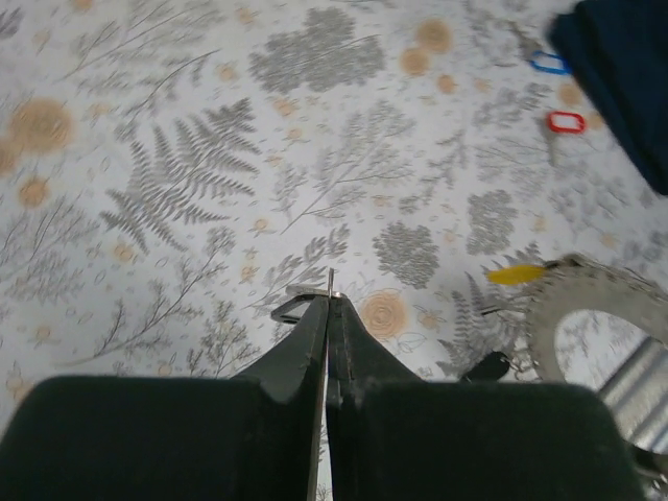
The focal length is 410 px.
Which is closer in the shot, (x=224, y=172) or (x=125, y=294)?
(x=125, y=294)

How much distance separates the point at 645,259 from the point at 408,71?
308 mm

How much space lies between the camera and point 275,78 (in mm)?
364

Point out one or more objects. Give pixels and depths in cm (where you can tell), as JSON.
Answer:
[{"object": "small key", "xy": [331, 282], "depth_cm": 33.5}, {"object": "keyring", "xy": [594, 303]}, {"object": "black tag", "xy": [485, 365], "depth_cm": 35.1}, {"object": "dark blue cloth", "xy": [626, 84], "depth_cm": 42.2}, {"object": "yellow tag", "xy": [514, 275]}]

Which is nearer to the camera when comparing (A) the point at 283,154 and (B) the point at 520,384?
(B) the point at 520,384

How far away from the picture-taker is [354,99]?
377 millimetres

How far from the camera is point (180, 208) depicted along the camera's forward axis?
0.326 m

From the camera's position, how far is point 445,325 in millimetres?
353

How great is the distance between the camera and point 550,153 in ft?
1.349

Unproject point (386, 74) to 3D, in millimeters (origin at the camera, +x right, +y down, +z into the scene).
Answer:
(48, -174, 389)

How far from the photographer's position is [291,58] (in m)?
0.372

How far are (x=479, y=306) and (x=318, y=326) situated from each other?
287 mm

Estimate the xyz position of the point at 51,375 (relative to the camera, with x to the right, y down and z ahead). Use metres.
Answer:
(-0.203, 0.085, 0.285)

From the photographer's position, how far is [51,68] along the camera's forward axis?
326 millimetres

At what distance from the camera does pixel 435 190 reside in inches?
14.81

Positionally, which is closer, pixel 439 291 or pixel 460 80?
pixel 439 291

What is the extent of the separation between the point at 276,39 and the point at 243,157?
0.122 m

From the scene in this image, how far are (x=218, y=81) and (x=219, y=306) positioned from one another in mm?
195
